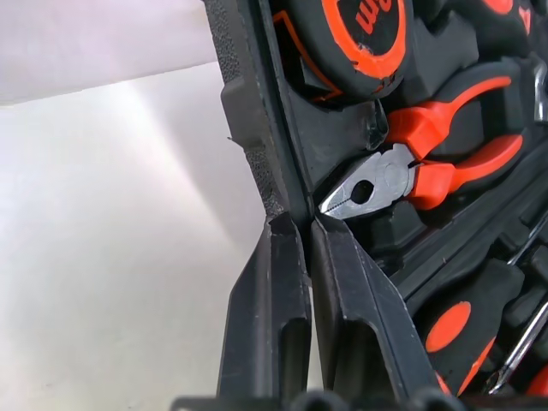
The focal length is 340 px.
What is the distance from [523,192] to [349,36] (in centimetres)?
13.1

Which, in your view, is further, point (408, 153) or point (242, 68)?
point (408, 153)

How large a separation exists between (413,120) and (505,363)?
135mm

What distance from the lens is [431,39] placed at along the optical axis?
0.397 ft

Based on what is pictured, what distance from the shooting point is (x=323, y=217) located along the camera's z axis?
96mm

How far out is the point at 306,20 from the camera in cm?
8.3

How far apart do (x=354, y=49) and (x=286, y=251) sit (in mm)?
58

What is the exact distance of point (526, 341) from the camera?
16.7cm

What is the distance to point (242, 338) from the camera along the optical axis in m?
0.059

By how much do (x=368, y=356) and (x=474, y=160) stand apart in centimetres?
11.9

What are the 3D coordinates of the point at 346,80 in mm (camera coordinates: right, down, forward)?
(20, -35, 92)

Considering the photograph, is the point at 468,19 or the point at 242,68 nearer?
the point at 242,68

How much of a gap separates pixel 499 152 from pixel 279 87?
113 millimetres

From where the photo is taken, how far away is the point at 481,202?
145 millimetres

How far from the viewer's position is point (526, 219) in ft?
0.545

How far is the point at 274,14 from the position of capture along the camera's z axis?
8.6 centimetres

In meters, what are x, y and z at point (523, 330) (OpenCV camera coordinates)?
(0.124, 0.061, 0.167)

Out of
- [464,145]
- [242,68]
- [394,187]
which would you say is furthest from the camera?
[464,145]

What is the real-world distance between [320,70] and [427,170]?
0.197ft

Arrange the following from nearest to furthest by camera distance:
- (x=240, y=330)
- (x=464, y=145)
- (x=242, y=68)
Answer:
(x=240, y=330) < (x=242, y=68) < (x=464, y=145)

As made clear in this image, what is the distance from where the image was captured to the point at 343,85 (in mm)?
93

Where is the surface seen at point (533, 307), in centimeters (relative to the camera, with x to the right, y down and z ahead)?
(13.2, 5.1, 17.0)
